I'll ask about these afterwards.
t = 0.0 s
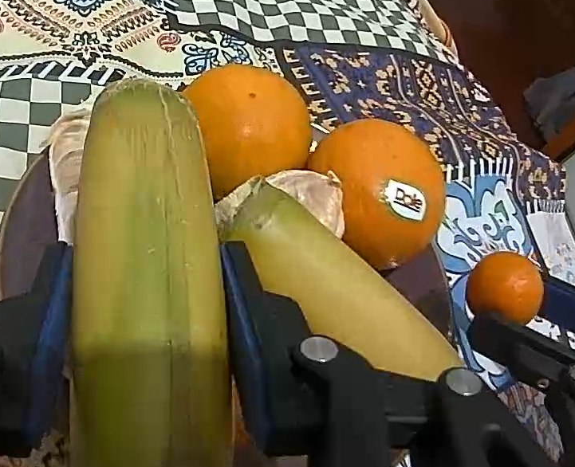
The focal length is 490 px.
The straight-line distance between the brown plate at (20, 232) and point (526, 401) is 26.6cm.
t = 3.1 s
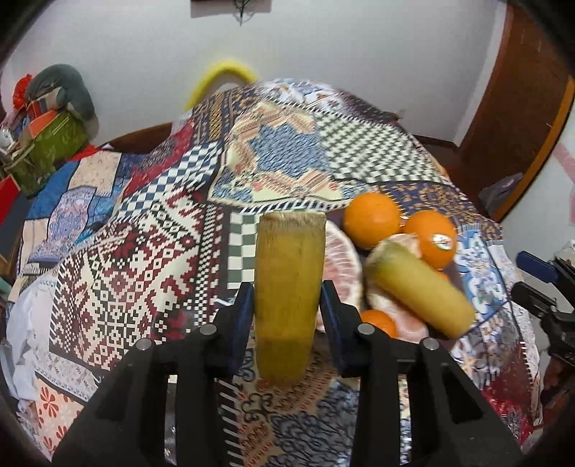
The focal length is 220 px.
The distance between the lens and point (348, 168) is 33.1cm.
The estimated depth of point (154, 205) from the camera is 20.7cm.
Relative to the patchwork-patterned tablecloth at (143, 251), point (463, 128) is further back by 127.0cm.
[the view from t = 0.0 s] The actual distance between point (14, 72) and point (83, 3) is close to 7.2cm.
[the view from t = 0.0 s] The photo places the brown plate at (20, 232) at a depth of 15.7cm.
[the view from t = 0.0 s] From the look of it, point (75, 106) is 20.5cm from the camera.
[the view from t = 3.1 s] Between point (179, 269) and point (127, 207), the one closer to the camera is point (179, 269).
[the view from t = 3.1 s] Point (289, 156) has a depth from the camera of 32.3cm.
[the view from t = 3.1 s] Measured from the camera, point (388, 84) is 115.5cm away.
